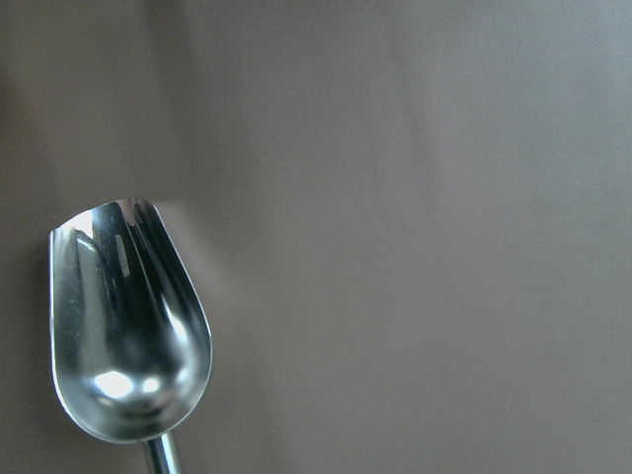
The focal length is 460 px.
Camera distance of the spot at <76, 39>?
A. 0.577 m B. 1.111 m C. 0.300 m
C.
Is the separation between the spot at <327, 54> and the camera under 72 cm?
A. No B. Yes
B.
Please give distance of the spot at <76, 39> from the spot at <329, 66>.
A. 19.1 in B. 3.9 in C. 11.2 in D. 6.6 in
D.
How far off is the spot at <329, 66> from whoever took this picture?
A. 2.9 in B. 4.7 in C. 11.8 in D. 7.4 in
C.
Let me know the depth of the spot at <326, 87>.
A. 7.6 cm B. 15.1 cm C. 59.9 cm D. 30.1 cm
D.
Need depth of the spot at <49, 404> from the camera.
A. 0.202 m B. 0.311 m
B.
